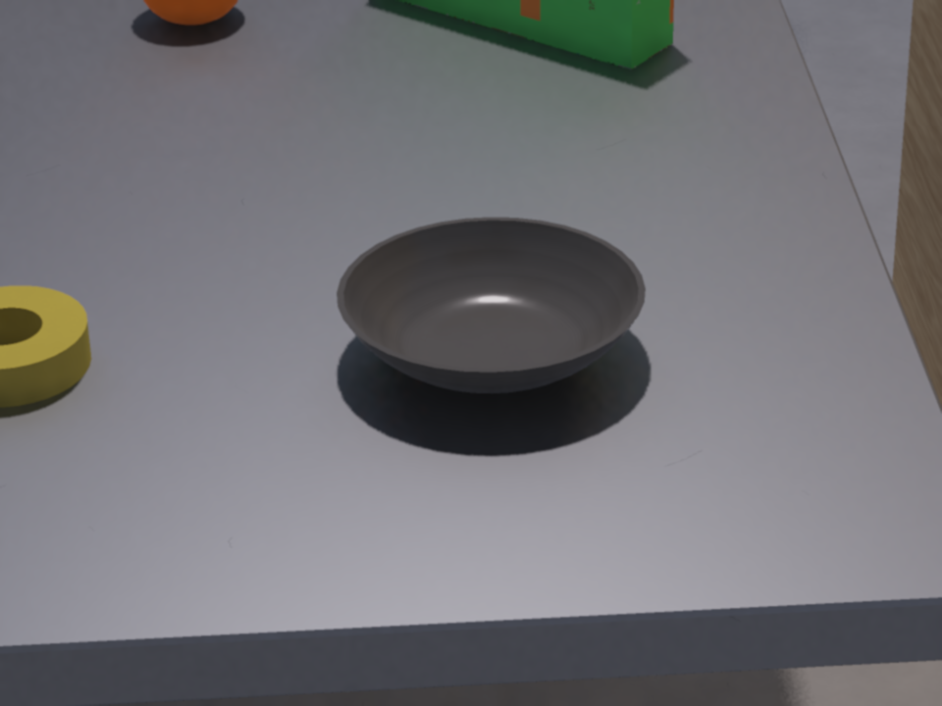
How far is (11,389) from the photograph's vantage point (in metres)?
1.091

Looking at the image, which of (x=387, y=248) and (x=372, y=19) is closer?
(x=387, y=248)

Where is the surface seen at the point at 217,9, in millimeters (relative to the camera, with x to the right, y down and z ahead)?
(-138, -187, 1406)

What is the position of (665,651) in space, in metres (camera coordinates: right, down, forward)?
(0.073, 0.112, 0.971)

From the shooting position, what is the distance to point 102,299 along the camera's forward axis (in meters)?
1.170

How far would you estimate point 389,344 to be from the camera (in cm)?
111.3

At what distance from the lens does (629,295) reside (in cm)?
111.3

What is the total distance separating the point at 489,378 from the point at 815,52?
2.089 meters

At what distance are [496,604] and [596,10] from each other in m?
0.481

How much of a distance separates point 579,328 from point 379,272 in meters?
0.092

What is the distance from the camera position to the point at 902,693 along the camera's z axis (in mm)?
2051

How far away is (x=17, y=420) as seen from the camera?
3.562ft

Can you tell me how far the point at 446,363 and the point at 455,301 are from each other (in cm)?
5.0

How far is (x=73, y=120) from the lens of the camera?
132.8 cm

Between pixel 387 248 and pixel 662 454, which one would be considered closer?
pixel 662 454

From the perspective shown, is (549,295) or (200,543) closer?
(200,543)

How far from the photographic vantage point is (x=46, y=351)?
1096mm
